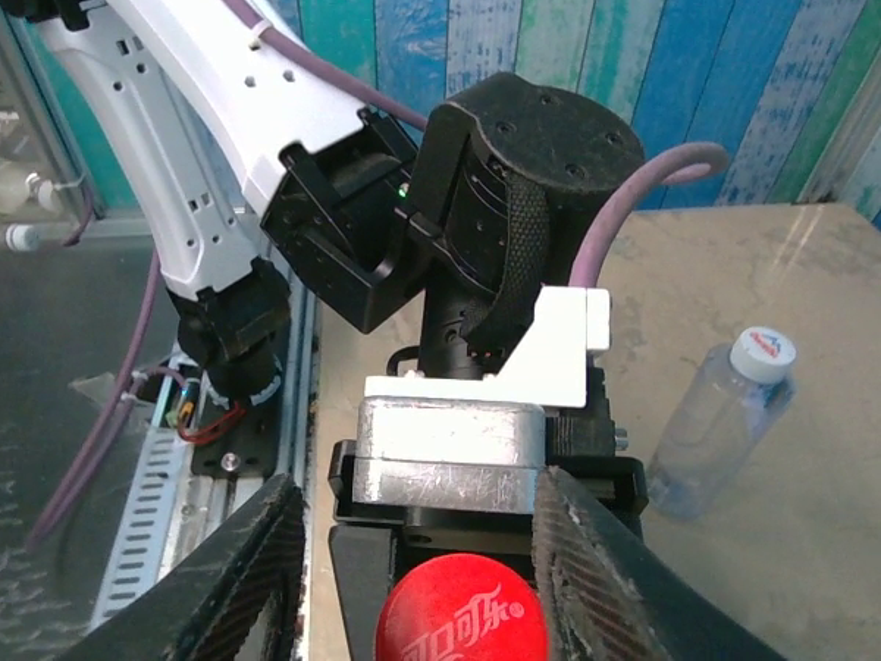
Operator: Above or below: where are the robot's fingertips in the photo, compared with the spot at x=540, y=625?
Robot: The robot's fingertips appear above the spot at x=540, y=625 in the photo.
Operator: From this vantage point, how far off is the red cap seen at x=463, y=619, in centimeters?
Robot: Somewhere near 9.1 cm.
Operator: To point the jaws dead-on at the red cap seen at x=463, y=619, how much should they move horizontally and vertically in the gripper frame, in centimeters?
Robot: Shift it 0.7 cm right and 1.4 cm down.
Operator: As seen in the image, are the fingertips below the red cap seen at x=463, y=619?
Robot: No.
